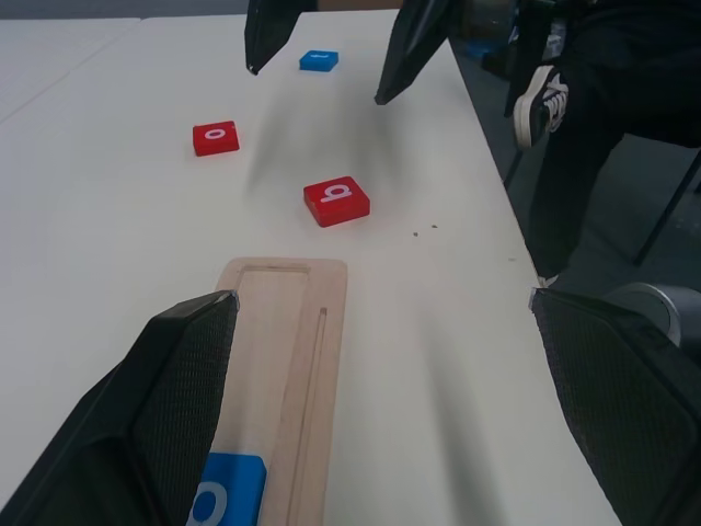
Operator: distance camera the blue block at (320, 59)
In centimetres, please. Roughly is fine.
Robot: 41 centimetres
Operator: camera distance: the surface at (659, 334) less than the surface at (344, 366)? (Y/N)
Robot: Y
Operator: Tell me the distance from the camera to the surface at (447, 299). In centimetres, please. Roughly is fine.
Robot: 20 centimetres
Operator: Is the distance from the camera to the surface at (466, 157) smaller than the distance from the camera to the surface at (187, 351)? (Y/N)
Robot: N
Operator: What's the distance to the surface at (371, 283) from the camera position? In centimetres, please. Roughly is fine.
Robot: 21 centimetres
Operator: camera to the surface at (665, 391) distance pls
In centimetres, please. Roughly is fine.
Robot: 6 centimetres
